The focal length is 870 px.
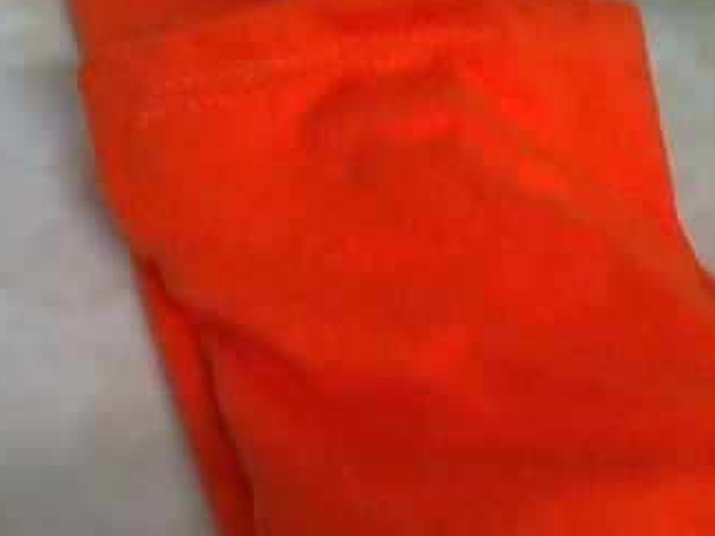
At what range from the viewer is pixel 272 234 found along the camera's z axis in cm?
20.7

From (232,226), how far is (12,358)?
0.189ft

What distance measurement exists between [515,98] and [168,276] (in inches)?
4.16

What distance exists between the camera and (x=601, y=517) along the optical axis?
17.1 centimetres

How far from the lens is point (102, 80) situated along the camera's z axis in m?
0.214

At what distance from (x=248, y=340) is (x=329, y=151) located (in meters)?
0.053

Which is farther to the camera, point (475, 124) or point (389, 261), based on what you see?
point (475, 124)

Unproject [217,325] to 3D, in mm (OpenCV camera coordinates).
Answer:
(-32, 13, 199)

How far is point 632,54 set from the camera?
263mm

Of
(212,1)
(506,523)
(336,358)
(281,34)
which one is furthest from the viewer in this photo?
(212,1)

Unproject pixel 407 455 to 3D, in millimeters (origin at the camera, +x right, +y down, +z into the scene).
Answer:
(11, 40, 181)

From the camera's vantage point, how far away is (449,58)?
233mm

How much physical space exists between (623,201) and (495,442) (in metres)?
0.100

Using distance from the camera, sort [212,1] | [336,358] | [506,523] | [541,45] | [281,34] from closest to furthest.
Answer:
[506,523] → [336,358] → [281,34] → [541,45] → [212,1]

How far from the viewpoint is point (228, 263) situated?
0.203 m

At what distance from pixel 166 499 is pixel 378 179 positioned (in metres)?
0.090

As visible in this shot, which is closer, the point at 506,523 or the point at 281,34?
the point at 506,523

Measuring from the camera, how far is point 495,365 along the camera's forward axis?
192mm

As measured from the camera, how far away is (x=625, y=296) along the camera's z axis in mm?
202

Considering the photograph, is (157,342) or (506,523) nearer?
(506,523)

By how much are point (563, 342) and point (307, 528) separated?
71 millimetres

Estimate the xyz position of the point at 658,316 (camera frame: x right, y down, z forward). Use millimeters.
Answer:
(70, 11, 198)

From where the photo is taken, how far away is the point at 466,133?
0.224 m
